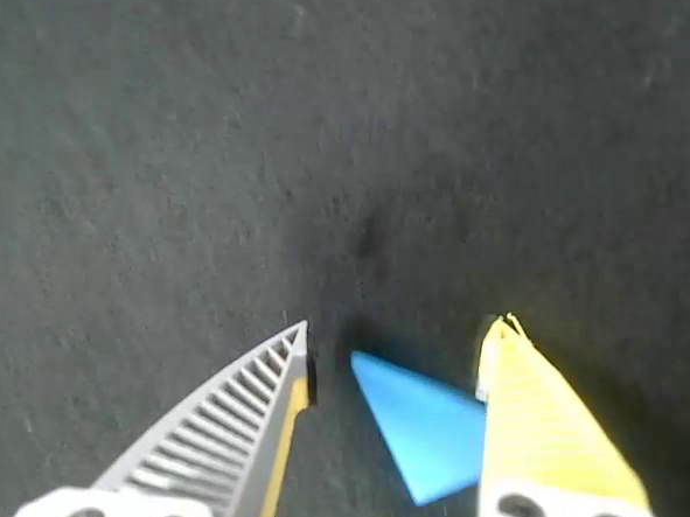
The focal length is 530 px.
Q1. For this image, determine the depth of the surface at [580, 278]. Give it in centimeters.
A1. Approx. 11.2 centimeters.

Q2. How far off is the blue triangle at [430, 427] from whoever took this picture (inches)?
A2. Approx. 4.4 inches.

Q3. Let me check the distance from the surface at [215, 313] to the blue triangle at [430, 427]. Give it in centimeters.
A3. Approx. 5.6 centimeters.

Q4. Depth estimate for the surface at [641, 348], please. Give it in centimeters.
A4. Approx. 11.0 centimeters.

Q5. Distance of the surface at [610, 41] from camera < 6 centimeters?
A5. Nope.

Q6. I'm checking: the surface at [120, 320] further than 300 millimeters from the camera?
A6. Nope.

